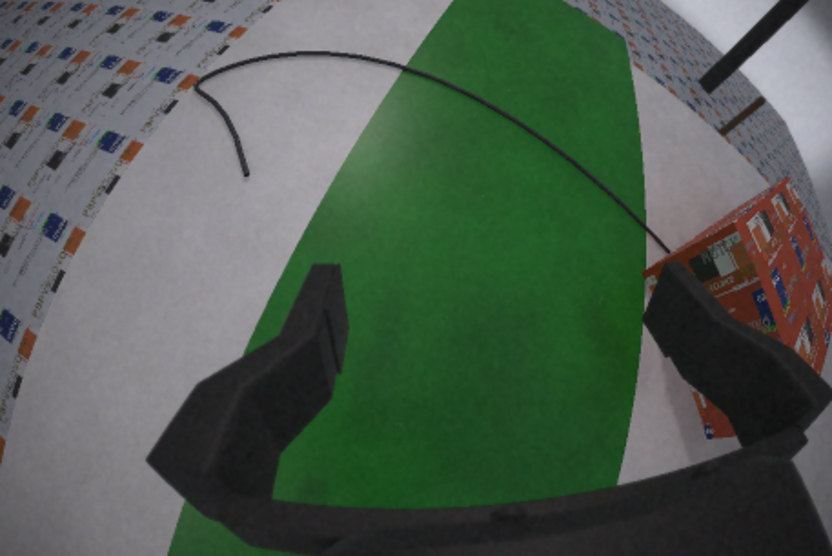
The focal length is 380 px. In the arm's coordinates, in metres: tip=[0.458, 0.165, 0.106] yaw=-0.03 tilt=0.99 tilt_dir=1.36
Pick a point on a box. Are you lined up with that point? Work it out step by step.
Box: at (763, 279)
Where the gripper would land, going straight down: (434, 342)
Offset right in the image ≈ 0.172 m
Offset up in the image ≈ 0.015 m
Image right, in the arm's axes = (cos(yaw), sin(yaw)) = (cos(-0.03), sin(-0.03)) = (1.000, -0.030)
Image up, in the arm's axes = (-sin(yaw), cos(yaw)) = (0.030, 1.000)
Move = offset right * image right + offset up * image up = 0.172 * (1.000, -0.030) + 0.015 * (0.030, 1.000) = (0.172, 0.010) m
New position = tip + move = (0.458, 0.165) + (0.172, 0.010) = (0.630, 0.175) m
Length of the move = sqrt(0.172^2 + 0.010^2) = 0.172 m
Lined up (within 0.02 m)? 0.172 >= 0.02, so no
